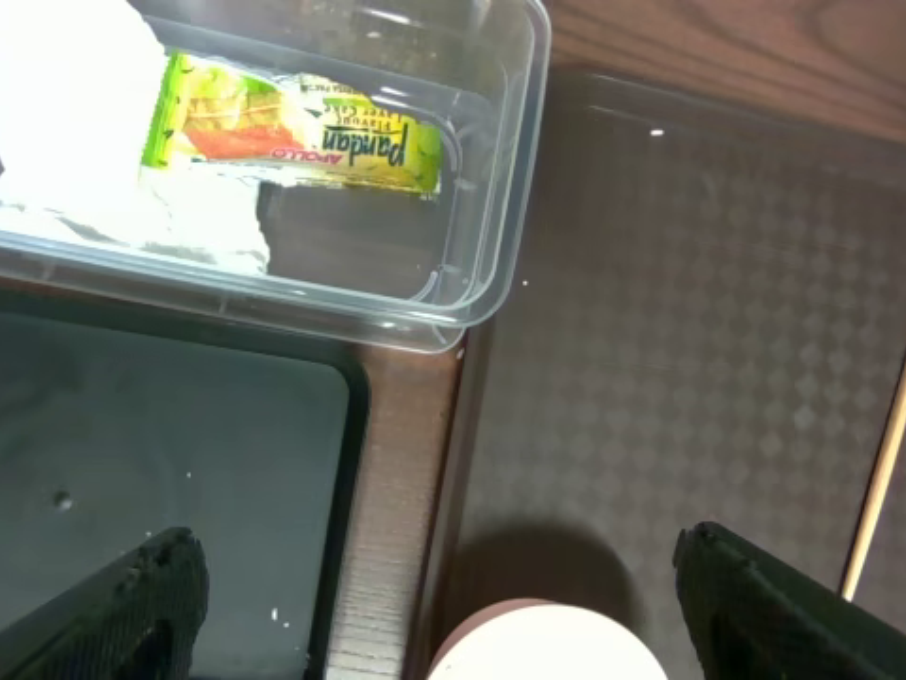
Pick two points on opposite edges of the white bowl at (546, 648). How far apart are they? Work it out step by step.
Actual span ≈ 8.3 cm
Opposite edges: (446, 639), (638, 639)
Span in the image = 638 - 446 = 192 px
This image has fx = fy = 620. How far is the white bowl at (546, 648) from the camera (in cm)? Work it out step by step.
Depth = focal length * actual span / span in the image = 620 * 8.3 / 192 = 26.8 cm
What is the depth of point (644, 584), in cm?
31.6
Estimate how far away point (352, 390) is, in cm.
31.0
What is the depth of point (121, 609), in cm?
7.5
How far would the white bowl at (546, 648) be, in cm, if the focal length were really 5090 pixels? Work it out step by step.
Depth = focal length * actual span / span in the image = 5090 * 8.3 / 192 = 220.0 cm
